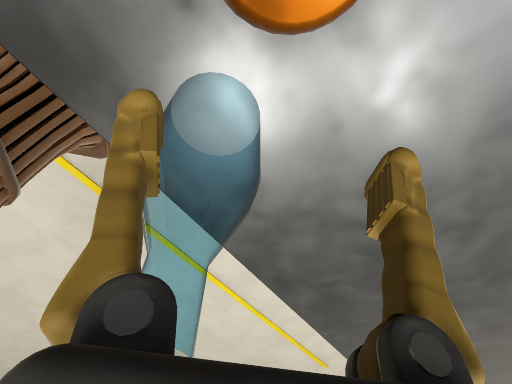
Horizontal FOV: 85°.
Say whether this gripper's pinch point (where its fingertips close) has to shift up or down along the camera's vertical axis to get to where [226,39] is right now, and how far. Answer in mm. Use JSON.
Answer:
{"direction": "up", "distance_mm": 86}

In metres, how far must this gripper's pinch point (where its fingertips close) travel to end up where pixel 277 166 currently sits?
0.139

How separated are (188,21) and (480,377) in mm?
227

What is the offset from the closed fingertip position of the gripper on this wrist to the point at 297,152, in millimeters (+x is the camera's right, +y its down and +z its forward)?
(31, -14, 127)

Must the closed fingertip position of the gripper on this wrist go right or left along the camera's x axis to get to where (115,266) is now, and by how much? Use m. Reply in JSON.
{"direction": "left", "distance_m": 0.040}

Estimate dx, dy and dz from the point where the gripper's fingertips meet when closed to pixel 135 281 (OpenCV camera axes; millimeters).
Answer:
(-33, 41, -75)

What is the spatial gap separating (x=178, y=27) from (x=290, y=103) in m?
0.099

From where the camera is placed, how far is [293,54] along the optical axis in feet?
0.677

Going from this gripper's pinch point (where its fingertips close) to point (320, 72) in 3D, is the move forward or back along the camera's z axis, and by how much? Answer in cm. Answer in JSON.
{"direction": "forward", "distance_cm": 8.1}

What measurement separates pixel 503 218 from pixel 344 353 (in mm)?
405

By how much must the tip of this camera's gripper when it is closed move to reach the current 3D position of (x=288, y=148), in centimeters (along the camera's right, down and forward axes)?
(2.2, -1.8, 12.5)

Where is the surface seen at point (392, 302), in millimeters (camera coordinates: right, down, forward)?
(41, 33, 84)

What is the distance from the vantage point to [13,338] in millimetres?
2721

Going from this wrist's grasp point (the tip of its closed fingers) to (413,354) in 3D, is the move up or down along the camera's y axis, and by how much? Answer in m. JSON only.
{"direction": "down", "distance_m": 0.057}

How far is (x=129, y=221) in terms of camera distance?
7.3 centimetres

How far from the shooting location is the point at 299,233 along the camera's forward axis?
33.5 centimetres

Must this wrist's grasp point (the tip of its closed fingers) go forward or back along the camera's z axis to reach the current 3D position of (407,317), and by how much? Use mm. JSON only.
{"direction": "back", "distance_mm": 67}

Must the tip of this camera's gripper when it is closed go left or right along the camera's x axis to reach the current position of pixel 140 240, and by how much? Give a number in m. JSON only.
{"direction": "left", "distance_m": 0.041}

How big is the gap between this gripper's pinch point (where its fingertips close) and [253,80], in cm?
10.7

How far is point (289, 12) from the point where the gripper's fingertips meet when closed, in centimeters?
8.8
